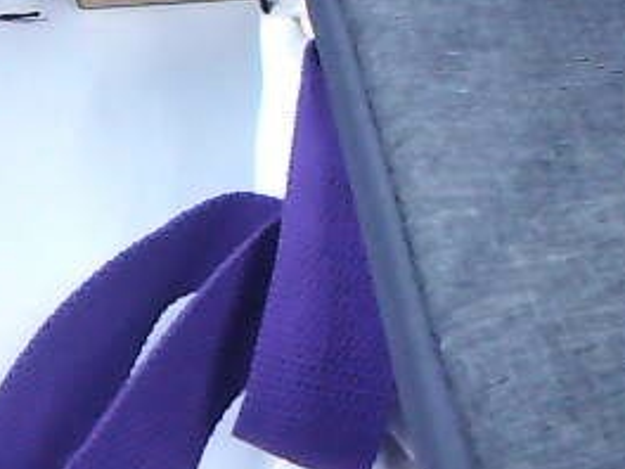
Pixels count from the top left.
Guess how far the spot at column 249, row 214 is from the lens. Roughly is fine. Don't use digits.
Twenty-eight centimetres
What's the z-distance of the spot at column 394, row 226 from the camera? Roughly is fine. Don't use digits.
Twenty-one centimetres
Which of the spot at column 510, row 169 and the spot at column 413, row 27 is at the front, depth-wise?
The spot at column 510, row 169
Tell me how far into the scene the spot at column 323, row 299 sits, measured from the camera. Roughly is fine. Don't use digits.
Twenty-three centimetres
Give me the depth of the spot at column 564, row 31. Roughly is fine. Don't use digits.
Twenty-four centimetres
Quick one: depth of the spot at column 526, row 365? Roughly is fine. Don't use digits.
Eighteen centimetres
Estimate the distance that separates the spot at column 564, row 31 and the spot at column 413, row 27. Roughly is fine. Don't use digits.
Four centimetres
